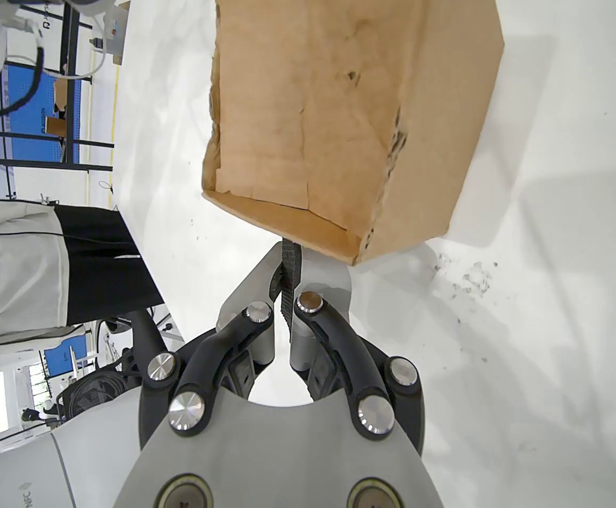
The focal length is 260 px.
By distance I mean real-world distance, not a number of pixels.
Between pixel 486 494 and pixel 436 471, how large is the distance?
2.5 centimetres

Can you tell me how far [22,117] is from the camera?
254.0 cm

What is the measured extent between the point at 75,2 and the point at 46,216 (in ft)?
2.370

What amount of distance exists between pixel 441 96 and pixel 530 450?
0.150 meters

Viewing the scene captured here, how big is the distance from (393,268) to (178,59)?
12.81 inches

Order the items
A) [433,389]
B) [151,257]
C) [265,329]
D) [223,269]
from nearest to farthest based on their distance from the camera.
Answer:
1. [265,329]
2. [433,389]
3. [223,269]
4. [151,257]

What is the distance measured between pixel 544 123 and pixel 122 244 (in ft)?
2.984

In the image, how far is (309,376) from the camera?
0.304ft

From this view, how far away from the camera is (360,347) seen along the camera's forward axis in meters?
0.076

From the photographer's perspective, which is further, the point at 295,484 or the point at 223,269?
the point at 223,269

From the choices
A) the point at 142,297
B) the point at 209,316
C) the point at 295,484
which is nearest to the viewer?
the point at 295,484

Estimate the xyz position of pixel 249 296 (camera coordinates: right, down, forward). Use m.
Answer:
(-0.023, 0.016, 0.096)

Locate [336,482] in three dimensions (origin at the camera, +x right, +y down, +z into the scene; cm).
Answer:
(0.5, 4.4, 5.0)

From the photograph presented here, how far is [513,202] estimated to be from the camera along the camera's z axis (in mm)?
103

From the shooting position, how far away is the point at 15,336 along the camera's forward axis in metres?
0.543

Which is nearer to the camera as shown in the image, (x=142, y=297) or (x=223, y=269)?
(x=223, y=269)

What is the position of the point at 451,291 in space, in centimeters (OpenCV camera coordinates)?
(6.7, 1.8, 12.4)

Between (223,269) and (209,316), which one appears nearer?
(223,269)

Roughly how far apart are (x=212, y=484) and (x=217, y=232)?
22.8 cm

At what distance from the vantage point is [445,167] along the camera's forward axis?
9.1 centimetres

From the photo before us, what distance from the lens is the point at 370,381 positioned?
0.222 feet

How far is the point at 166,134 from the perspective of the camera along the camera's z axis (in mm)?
302

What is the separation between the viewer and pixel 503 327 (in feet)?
0.368
